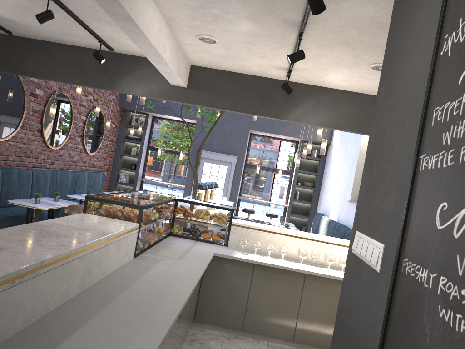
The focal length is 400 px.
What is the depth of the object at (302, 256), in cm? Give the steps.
Edge pixels: (302, 248), (302, 263)
Real size ≈ 17.1 cm
Size in pixels = 263 - 248 = 15 px
Depth = focal length * real size / size in pixels = 400 * 17.1 / 15 = 456.0 cm
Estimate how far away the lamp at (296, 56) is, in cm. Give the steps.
Edge pixels: (287, 60), (304, 52)
Real size ≈ 15.9 cm
Size in pixels = sqrt((304 - 287)^2 + (60 - 52)^2) = 19 px
Depth = focal length * real size / size in pixels = 400 * 15.9 / 19 = 334.7 cm
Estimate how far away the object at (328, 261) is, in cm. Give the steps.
Edge pixels: (329, 254), (329, 268)
Real size ≈ 16.8 cm
Size in pixels = 268 - 254 = 14 px
Depth = focal length * real size / size in pixels = 400 * 16.8 / 14 = 480.0 cm
